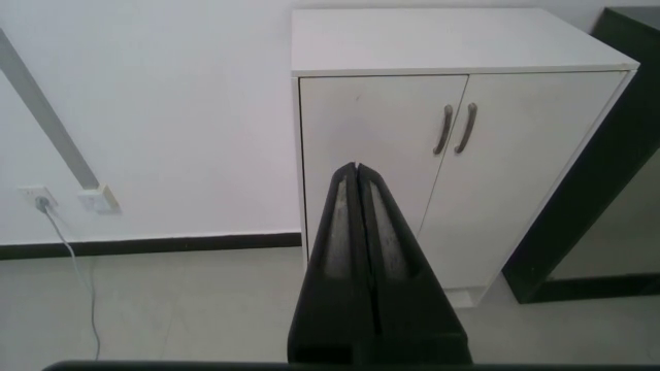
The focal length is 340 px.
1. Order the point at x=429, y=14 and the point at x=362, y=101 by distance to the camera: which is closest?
the point at x=362, y=101
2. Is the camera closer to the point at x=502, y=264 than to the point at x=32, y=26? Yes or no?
no
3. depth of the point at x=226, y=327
approx. 114.3 cm
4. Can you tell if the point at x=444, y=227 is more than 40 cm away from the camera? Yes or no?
yes
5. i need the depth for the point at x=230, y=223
approx. 124.6 cm
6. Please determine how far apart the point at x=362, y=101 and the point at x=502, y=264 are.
approx. 72.3 cm
